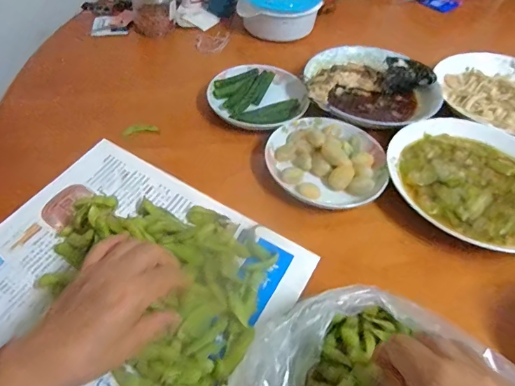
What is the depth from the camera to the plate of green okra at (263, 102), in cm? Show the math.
Edge pixels: (206, 99), (308, 99)
Actual size across the view: about 16.3 cm
Size in the image = 308 - 206 = 102 px
Focal length: about 410 px
Distance = focal length * actual size / size in the image = 410 * 16.3 / 102 = 65.5 cm
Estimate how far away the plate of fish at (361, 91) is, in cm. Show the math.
Edge pixels: (302, 72), (442, 104)
Actual size across the view: about 22.6 cm
Size in the image = sqrt((442 - 302)^2 + (104 - 72)^2) = 144 px
Distance = focal length * actual size / size in the image = 410 * 22.6 / 144 = 64.3 cm
